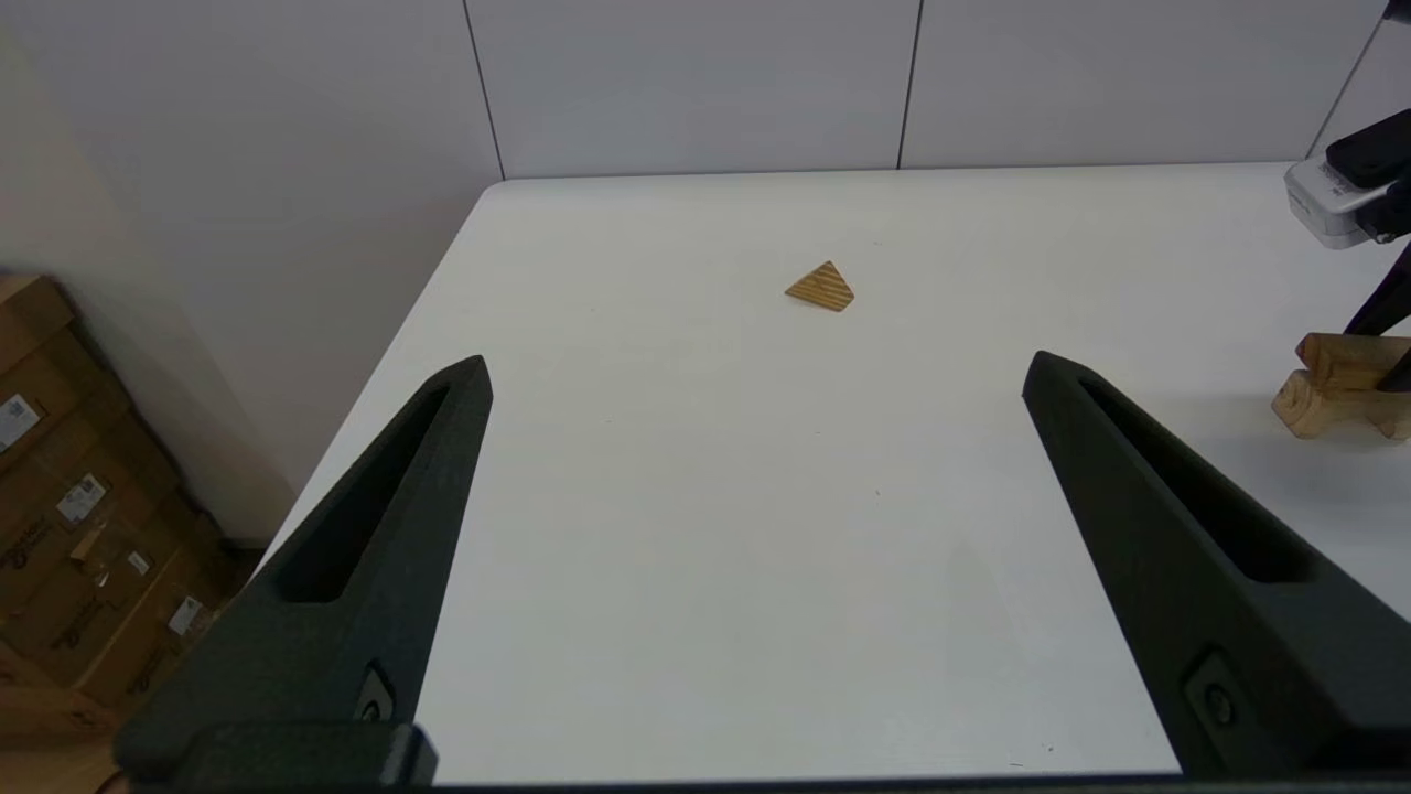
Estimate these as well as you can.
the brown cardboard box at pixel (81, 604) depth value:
94.4 cm
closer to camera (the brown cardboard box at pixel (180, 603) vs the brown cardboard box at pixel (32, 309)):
The brown cardboard box at pixel (32, 309)
